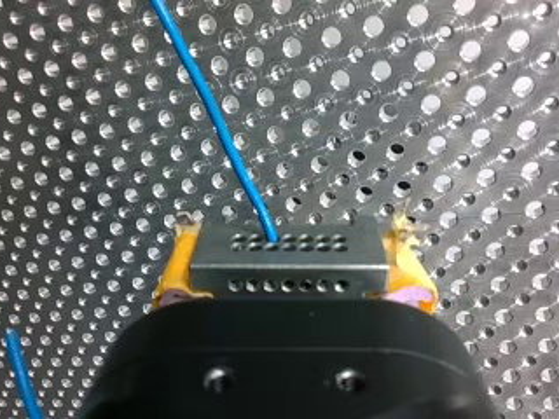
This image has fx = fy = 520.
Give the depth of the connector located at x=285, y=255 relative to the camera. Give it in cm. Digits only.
11.3
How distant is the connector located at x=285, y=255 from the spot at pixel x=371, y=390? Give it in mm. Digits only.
46
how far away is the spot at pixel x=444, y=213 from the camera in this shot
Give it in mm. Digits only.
270
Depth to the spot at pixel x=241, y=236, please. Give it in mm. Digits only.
121
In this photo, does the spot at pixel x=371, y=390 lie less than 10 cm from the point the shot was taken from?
Yep
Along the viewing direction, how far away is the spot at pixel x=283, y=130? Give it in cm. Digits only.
27.5
